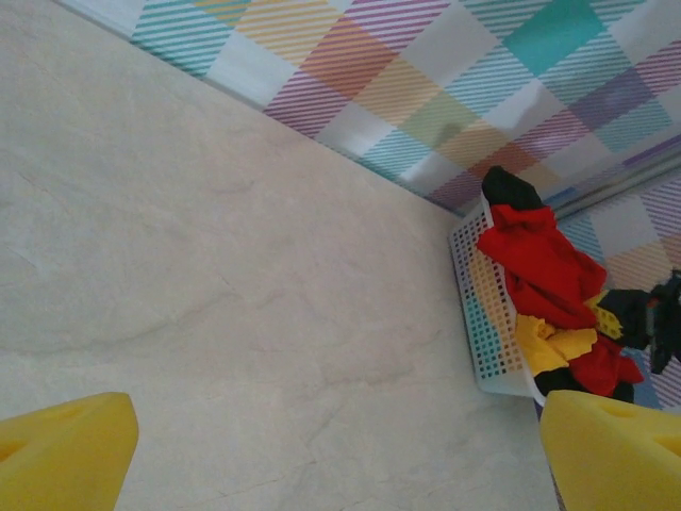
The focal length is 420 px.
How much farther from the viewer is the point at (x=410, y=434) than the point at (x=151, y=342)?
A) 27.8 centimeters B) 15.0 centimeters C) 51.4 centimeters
B
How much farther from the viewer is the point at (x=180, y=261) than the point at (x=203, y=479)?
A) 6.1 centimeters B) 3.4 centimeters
A
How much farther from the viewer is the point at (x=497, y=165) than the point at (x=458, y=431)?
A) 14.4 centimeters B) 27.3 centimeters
A
